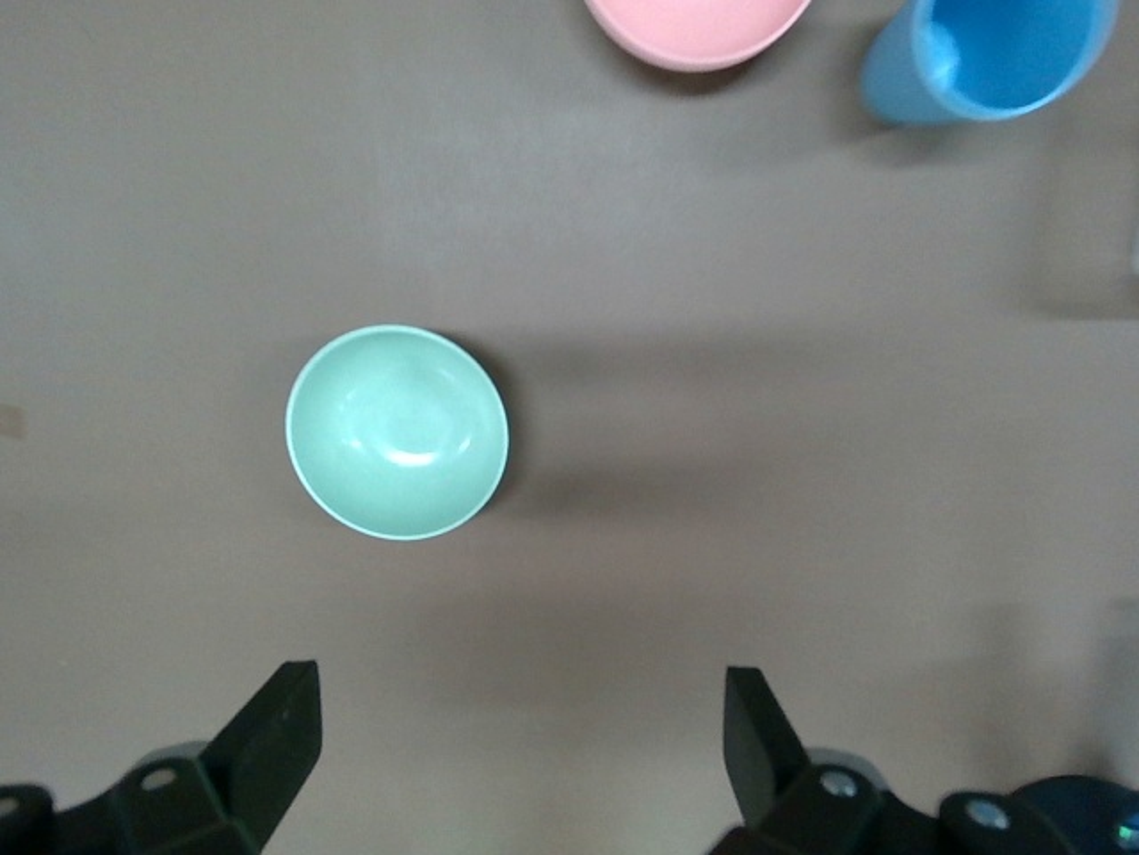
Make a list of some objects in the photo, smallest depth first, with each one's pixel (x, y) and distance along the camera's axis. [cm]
- blue plastic cup: [937, 61]; 40.2 cm
- mint green bowl: [394, 431]; 47.0 cm

